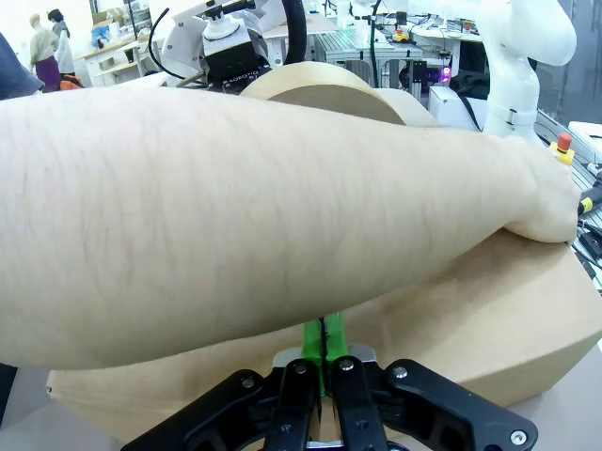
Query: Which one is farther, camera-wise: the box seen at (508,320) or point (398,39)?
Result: Point (398,39).
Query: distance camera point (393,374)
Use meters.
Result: 0.10 meters.
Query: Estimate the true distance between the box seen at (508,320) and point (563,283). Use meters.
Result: 0.06 meters.
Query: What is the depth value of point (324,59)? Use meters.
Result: 1.94 meters.
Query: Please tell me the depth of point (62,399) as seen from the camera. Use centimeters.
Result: 14 centimeters.
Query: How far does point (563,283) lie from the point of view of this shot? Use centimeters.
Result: 17 centimeters.
